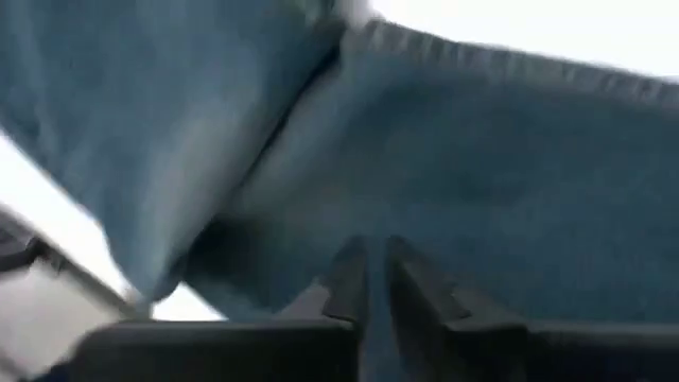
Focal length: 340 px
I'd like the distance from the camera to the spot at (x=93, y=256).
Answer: 0.274 m
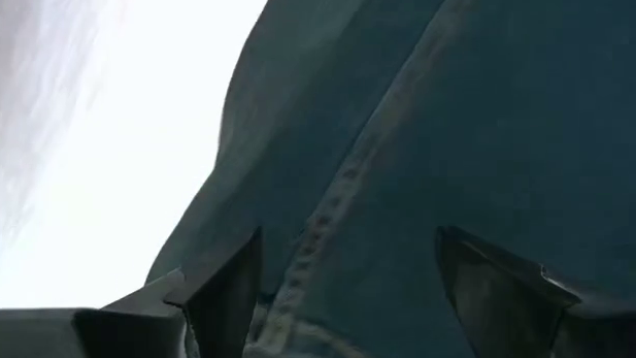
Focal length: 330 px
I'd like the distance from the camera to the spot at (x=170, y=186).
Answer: 0.209 m
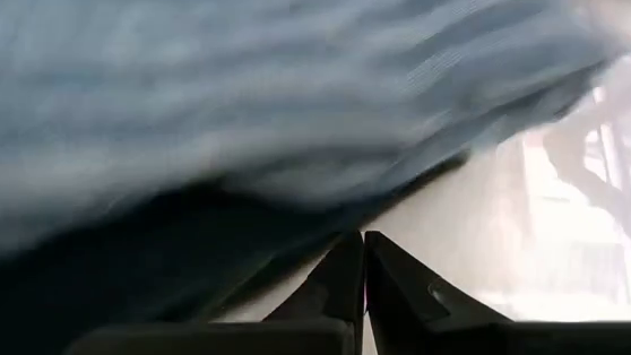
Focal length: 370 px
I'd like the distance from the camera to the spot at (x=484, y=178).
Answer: 0.214 m
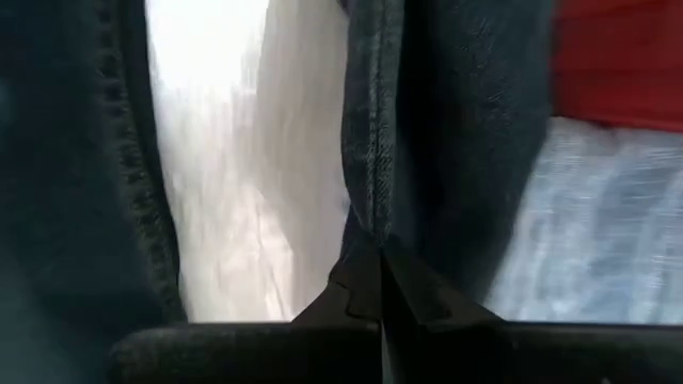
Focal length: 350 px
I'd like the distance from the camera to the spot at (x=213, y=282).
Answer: 0.199 m
